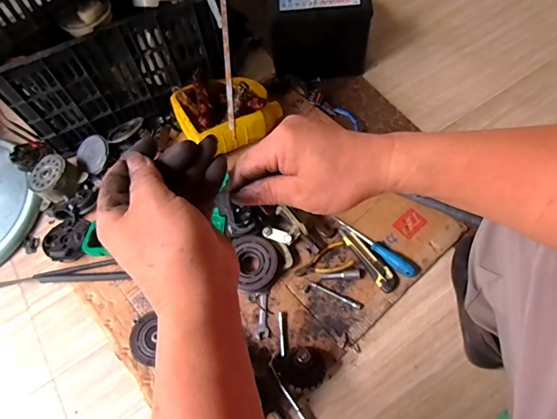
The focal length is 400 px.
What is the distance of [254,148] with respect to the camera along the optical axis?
301 millimetres

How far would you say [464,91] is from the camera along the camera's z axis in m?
1.037

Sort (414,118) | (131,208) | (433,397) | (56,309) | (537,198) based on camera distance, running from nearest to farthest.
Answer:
1. (131,208)
2. (537,198)
3. (433,397)
4. (56,309)
5. (414,118)

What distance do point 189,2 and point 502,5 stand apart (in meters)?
0.928

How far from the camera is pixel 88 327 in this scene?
2.739ft

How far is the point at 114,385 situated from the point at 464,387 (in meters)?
0.657

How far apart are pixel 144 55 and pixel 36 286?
1.834 ft

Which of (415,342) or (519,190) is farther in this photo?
(415,342)

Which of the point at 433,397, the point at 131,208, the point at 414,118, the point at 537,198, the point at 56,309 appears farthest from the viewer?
the point at 414,118

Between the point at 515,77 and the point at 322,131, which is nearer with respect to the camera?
the point at 322,131

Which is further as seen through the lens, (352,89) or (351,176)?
(352,89)

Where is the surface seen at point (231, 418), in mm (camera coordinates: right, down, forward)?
(-26, 115, 221)

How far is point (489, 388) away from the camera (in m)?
0.719

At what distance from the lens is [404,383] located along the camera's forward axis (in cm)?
72.1

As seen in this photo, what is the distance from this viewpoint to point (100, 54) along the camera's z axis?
0.851 m

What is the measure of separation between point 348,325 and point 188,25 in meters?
0.708

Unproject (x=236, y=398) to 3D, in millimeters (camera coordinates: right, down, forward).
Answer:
(-24, 108, 231)

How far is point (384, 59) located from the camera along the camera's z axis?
1.124 m

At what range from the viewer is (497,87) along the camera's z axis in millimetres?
1047

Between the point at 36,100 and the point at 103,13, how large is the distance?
0.795ft

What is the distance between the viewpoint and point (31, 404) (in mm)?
1448

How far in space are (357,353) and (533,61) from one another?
0.913 metres

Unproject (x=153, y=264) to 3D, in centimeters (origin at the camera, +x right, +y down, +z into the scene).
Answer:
(-7.3, 3.2, 23.6)
